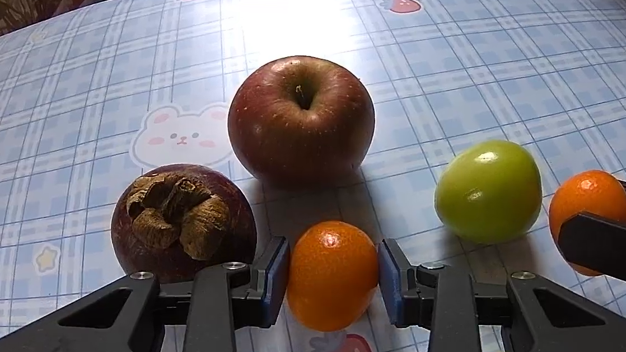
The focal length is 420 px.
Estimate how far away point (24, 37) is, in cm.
32.5
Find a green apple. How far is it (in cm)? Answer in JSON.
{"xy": [487, 197], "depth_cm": 16.2}
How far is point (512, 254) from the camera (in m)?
0.18
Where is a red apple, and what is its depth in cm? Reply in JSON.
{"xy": [300, 118], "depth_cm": 16.8}
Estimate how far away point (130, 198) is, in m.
0.14
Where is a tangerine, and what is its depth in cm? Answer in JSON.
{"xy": [332, 282], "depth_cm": 13.0}
